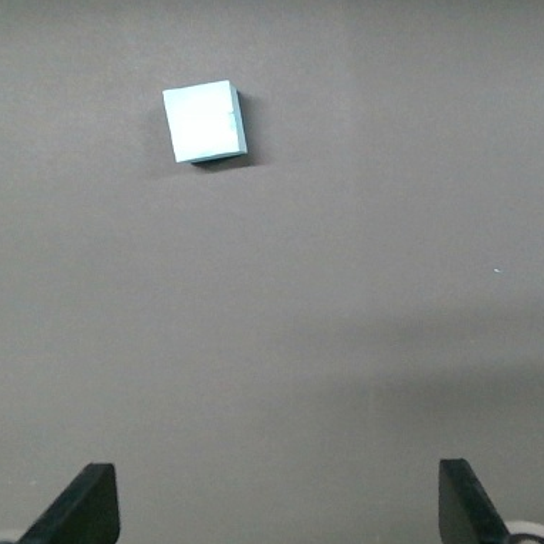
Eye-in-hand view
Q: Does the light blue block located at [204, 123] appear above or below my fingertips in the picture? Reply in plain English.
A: In the picture, the light blue block located at [204, 123] is above the fingertips.
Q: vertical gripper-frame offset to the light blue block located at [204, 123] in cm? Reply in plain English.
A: The light blue block located at [204, 123] is 17.9 cm up.
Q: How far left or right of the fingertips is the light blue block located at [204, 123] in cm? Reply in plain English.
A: Around 8.8 cm left.
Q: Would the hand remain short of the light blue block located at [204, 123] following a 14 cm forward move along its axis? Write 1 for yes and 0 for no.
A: 1
